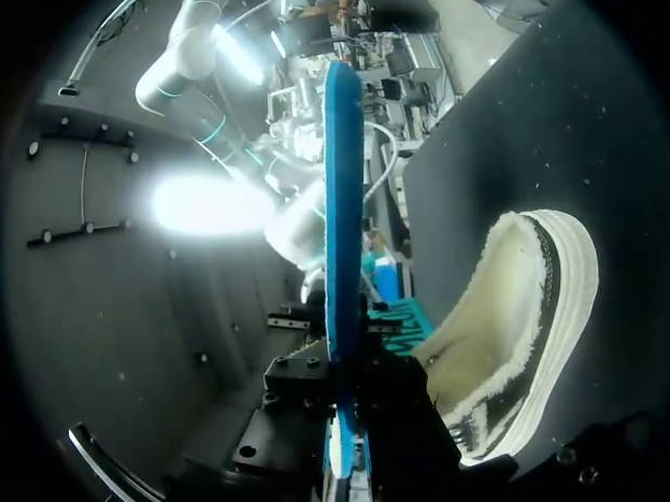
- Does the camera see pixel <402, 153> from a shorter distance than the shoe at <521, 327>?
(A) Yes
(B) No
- B
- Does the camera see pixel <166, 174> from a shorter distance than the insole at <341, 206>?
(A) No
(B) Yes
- A
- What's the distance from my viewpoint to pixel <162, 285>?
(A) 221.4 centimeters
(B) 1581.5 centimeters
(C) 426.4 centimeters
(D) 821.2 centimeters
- A
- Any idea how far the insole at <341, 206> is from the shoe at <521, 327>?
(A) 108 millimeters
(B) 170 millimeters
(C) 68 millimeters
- A
